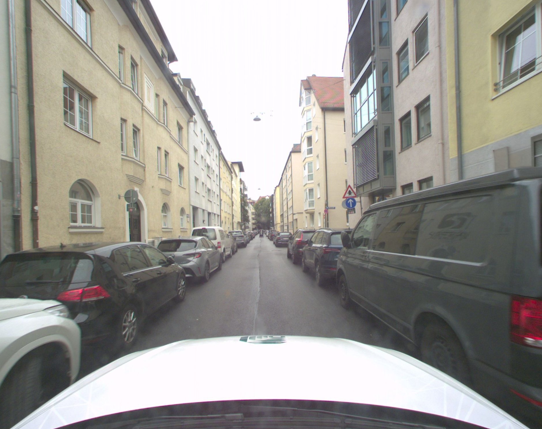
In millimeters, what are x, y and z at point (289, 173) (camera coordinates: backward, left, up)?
(-52925, -3420, 7431)

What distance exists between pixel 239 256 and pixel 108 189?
7997 mm

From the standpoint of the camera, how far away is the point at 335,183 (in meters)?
25.6

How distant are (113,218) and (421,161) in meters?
11.8

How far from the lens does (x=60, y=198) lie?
8.06m

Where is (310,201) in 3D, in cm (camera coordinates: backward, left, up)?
(-3087, -428, 130)

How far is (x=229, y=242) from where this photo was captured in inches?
615

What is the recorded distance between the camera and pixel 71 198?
8869mm

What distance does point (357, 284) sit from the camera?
4734mm

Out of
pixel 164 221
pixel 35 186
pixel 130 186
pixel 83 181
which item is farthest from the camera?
pixel 164 221

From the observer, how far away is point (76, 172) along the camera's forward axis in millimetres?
8910

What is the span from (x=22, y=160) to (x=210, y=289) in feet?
18.7

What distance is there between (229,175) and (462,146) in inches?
2002

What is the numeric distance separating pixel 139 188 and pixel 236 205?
54967mm

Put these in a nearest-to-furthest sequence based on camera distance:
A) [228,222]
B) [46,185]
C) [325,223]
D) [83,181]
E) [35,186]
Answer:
[35,186], [46,185], [83,181], [325,223], [228,222]

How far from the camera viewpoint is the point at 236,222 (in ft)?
222

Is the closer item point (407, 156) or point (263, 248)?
point (407, 156)

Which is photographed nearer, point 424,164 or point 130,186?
point 424,164

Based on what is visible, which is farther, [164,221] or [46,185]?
[164,221]

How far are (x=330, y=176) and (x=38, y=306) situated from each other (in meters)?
24.9

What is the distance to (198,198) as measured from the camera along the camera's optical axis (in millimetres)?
26224

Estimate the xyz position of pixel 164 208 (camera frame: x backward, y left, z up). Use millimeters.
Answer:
(-18158, 7072, 377)

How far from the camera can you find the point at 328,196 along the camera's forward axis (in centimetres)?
2539
